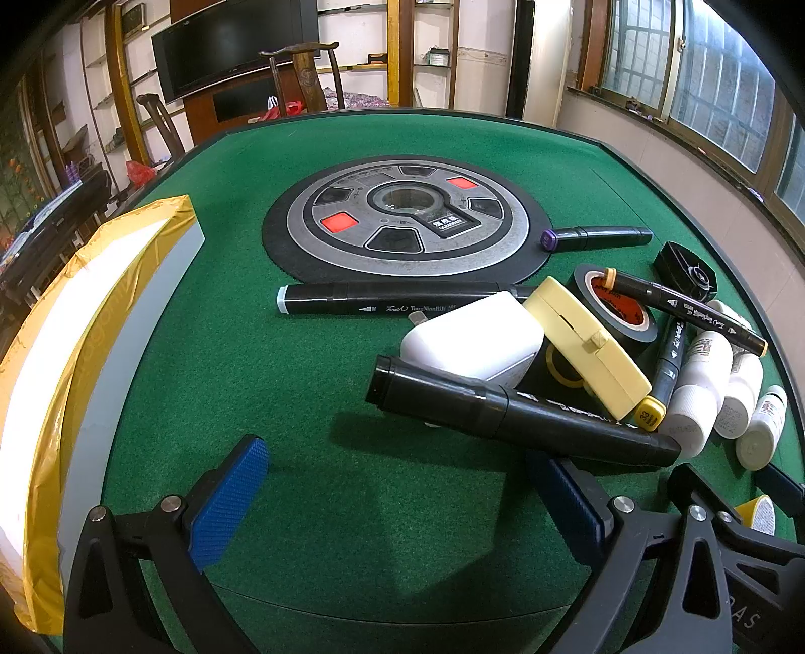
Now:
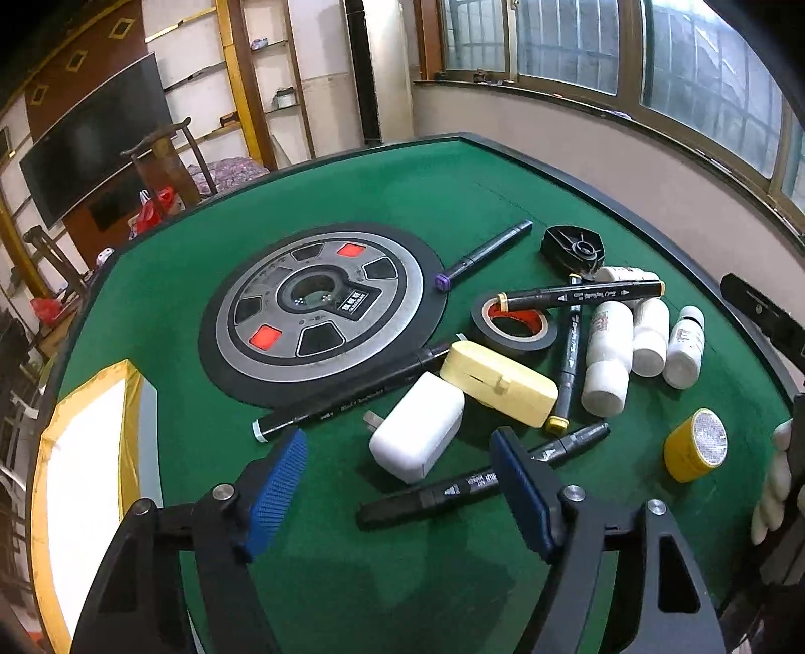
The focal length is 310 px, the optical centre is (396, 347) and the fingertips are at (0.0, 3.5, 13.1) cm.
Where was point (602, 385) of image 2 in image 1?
[690, 411]
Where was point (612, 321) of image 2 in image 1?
[714, 351]
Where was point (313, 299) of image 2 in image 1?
[406, 209]
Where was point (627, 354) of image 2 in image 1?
[720, 394]
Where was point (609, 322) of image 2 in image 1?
[711, 351]
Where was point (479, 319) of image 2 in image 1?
[581, 281]
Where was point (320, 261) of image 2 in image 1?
[427, 181]
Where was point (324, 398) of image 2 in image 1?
[373, 289]
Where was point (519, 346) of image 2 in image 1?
[617, 326]
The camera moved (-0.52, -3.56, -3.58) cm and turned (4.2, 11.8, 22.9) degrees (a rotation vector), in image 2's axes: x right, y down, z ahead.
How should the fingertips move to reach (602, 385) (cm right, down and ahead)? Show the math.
Match in image 1: (690, 411)
Lens distortion: too large to triangulate
Estimated depth ≈ 14.8 cm
Right of the camera ≈ 11.8 cm
Down from the camera ≈ 2.2 cm
Offset = (right, down, depth) - fingertips = (11.8, 2.2, 14.8) - (0.0, 3.5, 13.1) = (11.8, -1.3, 1.7) cm
Between the fingers? no
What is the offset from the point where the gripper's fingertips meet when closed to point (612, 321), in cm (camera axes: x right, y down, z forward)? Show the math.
Match in image 1: (714, 351)
Lens distortion: too large to triangulate
Estimated depth ≈ 17.0 cm
Right of the camera ≈ 14.4 cm
Down from the camera ≈ -1.7 cm
Offset = (right, down, depth) - fingertips = (14.4, -1.7, 17.0) - (0.0, 3.5, 13.1) = (14.4, -5.2, 3.9) cm
Between the fingers? no
